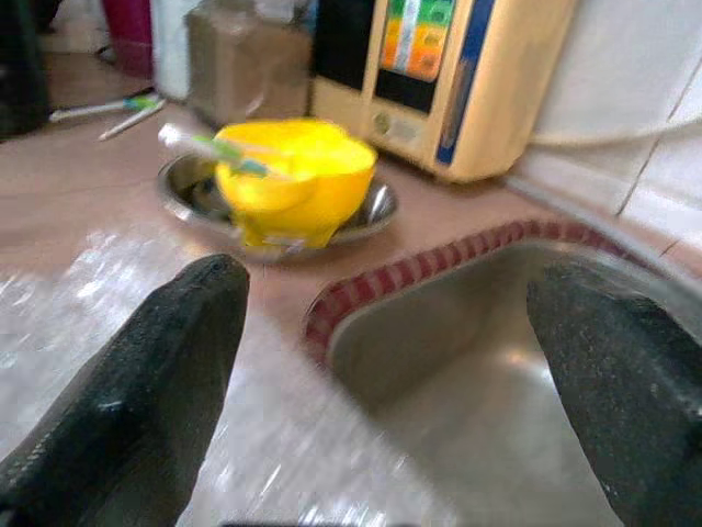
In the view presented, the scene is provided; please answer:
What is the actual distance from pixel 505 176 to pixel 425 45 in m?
0.16

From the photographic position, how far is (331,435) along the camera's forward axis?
0.13 metres

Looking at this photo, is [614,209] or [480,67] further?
[614,209]

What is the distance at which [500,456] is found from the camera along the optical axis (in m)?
0.36

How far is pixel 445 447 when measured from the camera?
14.22 inches

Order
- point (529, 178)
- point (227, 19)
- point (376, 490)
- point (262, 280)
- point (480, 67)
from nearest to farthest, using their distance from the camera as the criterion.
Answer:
1. point (376, 490)
2. point (262, 280)
3. point (480, 67)
4. point (227, 19)
5. point (529, 178)

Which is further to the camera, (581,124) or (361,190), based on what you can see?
(581,124)

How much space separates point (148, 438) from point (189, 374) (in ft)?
0.04

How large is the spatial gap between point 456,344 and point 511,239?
10.2 centimetres

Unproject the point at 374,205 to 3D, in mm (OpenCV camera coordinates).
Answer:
(16, -37, 315)

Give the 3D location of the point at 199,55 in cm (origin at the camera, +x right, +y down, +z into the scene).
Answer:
(-15.5, -20.5, 44.7)

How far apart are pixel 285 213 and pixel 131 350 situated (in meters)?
0.19

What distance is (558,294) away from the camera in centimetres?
8.8

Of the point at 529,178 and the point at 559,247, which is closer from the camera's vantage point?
the point at 559,247

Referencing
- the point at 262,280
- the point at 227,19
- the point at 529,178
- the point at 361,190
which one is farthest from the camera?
the point at 529,178

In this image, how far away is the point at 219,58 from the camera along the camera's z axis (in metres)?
0.42

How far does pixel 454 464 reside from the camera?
0.35 meters

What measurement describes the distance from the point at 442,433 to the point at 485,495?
5.6 cm

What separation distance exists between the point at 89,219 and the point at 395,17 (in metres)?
0.30

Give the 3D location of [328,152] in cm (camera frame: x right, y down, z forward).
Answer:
(-1.7, -7.8, 32.8)

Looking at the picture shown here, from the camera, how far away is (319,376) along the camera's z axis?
14.6cm

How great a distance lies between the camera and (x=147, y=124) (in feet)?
1.50

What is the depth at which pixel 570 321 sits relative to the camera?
8.3cm
